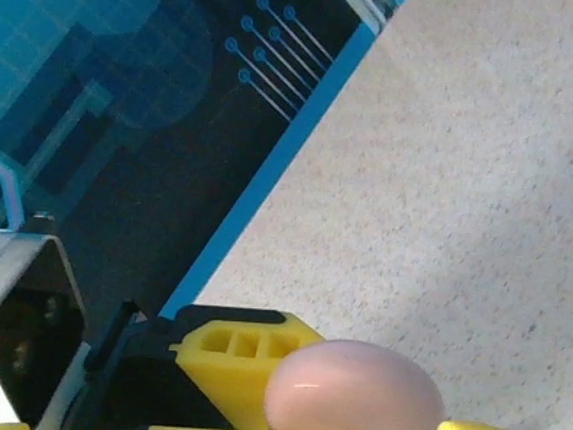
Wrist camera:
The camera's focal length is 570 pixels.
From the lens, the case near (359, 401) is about 143 mm away.
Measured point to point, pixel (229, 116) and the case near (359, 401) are 661 mm apart.
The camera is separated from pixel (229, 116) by 772 mm.
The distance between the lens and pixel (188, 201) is 756 mm.
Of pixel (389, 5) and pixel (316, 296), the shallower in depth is pixel (316, 296).
